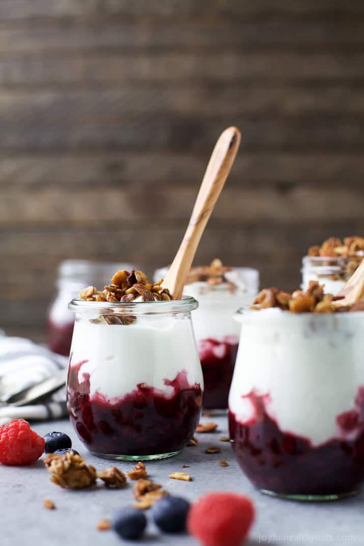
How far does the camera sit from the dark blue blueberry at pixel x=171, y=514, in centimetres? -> 42 cm
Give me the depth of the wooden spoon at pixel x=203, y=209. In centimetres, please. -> 56 cm
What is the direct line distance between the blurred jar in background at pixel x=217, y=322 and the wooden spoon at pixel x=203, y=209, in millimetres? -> 88 mm
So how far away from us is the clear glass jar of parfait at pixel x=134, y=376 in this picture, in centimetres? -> 50 cm
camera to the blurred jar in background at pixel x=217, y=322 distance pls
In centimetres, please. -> 62 cm
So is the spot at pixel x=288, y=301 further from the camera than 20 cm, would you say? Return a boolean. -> True
